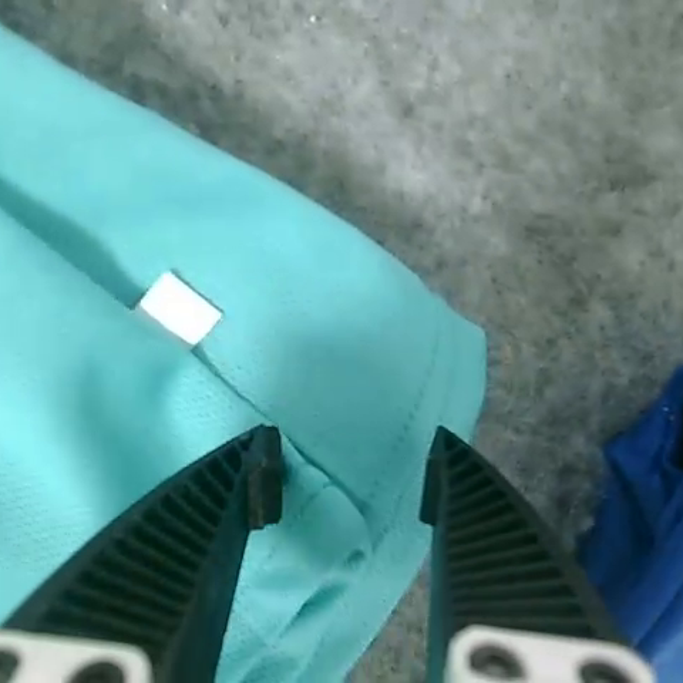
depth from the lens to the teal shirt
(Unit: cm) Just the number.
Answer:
12
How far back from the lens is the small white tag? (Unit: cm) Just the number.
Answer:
12
